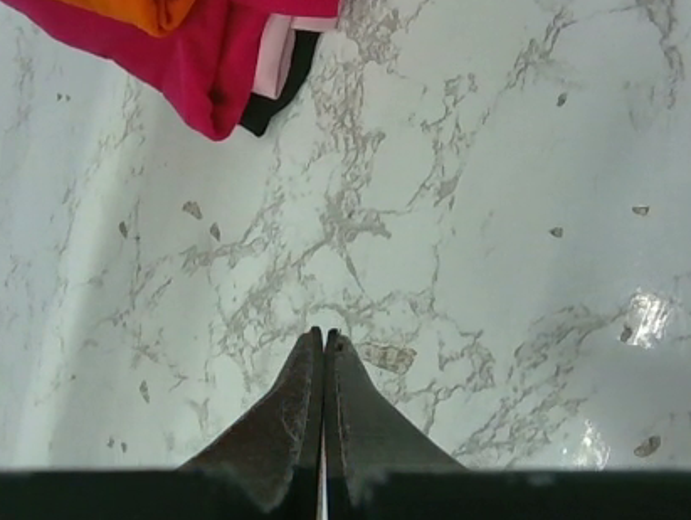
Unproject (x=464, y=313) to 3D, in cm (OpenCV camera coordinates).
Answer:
(3.6, 1.6, 20.1)

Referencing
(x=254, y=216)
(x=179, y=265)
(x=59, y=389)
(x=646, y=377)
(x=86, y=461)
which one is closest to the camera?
(x=646, y=377)

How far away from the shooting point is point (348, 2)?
24.4 centimetres

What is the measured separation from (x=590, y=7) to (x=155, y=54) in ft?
0.53

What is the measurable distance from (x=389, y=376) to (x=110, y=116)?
23.5cm

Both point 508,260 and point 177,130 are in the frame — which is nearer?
point 508,260

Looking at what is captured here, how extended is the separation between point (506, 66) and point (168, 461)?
22.2 cm

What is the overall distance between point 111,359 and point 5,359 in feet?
0.46

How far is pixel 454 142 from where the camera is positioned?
0.21 metres

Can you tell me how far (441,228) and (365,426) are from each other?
125 mm

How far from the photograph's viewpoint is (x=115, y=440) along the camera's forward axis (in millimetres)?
330

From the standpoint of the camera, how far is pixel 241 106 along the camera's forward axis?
0.835 feet

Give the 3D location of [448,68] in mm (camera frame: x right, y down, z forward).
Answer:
(33, -62, 212)

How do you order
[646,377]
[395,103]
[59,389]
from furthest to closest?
1. [59,389]
2. [395,103]
3. [646,377]

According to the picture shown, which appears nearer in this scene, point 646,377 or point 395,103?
point 646,377

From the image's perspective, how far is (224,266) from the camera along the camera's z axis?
282 mm

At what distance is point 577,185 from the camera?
18.1 centimetres

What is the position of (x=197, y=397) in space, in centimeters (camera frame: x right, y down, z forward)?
(-6.5, 6.0, 28.8)

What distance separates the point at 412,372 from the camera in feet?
0.70

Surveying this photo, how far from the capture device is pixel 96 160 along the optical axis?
1.206 ft

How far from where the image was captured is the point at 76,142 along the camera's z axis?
1.265 feet

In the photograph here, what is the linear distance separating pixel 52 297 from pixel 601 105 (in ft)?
1.08

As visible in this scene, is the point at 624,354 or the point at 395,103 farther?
the point at 395,103
